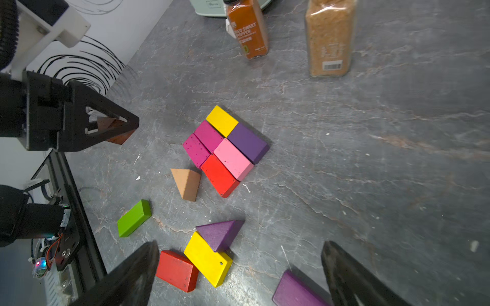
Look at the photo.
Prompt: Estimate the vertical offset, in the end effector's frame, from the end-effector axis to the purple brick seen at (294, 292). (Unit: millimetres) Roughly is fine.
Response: down by 97 millimeters

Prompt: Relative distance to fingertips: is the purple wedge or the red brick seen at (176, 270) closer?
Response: the purple wedge

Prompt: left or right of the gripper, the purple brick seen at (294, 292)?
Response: right

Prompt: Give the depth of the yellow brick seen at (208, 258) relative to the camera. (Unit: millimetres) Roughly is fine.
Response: about 210 millimeters

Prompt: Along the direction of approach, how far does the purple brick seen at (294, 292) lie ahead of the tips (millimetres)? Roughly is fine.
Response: about 29 millimeters

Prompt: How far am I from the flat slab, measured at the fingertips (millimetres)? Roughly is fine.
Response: about 169 millimeters

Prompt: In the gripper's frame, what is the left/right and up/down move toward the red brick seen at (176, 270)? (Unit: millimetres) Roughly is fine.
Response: left by 84 millimeters; down by 141 millimeters

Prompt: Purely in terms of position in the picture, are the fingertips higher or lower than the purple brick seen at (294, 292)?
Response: higher

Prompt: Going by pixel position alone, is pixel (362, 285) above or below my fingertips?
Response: below

